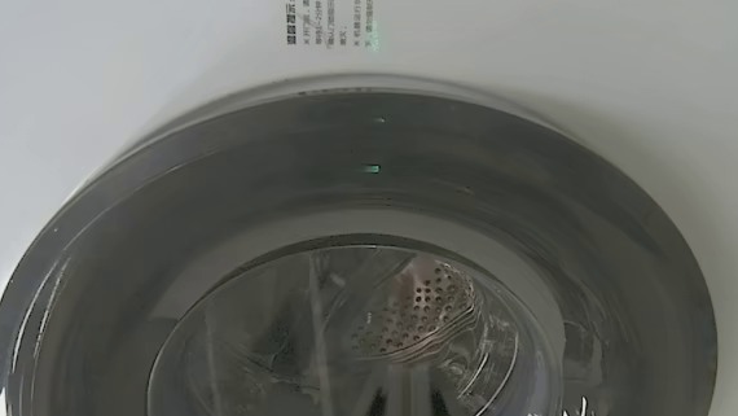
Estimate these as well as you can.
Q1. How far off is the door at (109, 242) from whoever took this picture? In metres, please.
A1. About 0.338 m

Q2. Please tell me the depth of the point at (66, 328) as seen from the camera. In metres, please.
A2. About 0.360 m

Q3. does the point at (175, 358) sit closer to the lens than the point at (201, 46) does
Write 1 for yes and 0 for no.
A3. 0

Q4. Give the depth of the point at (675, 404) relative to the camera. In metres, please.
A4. About 0.412 m

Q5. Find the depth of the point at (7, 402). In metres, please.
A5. About 0.367 m

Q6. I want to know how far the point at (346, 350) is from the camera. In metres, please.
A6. About 0.483 m

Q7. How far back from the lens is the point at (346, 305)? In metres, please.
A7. About 0.466 m

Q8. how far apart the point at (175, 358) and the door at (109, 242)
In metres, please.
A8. About 0.113 m

